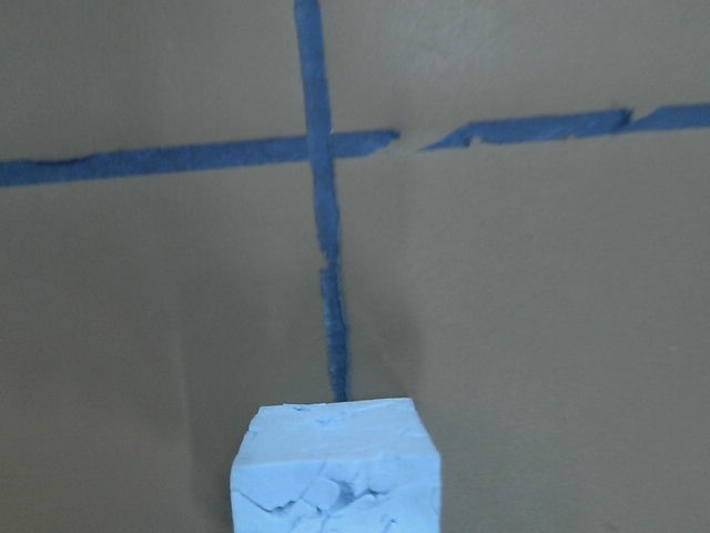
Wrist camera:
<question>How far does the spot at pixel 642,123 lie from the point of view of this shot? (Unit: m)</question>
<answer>0.212 metres</answer>
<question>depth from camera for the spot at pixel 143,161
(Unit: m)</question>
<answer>0.201 metres</answer>
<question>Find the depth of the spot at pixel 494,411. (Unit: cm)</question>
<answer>21.1 centimetres</answer>
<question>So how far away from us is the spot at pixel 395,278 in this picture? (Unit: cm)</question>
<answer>20.7 centimetres</answer>
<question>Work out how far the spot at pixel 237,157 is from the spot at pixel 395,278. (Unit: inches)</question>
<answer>3.1 inches</answer>
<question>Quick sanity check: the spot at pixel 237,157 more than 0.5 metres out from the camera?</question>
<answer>No</answer>
